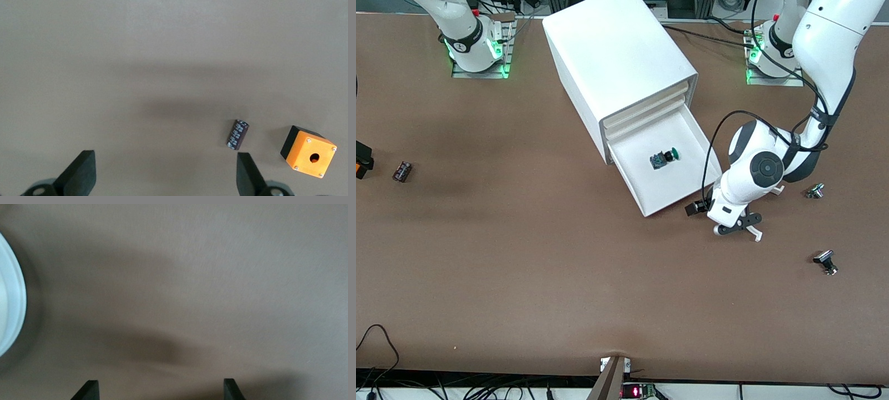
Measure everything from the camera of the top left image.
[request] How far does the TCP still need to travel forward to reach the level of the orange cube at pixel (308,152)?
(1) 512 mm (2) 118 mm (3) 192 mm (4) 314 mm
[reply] 4
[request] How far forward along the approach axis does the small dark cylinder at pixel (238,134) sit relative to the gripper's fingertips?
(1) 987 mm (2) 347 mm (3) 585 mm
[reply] 2
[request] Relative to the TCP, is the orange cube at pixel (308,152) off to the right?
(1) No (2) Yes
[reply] 2
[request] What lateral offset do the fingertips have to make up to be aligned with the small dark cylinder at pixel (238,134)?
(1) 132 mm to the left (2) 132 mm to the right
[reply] 2
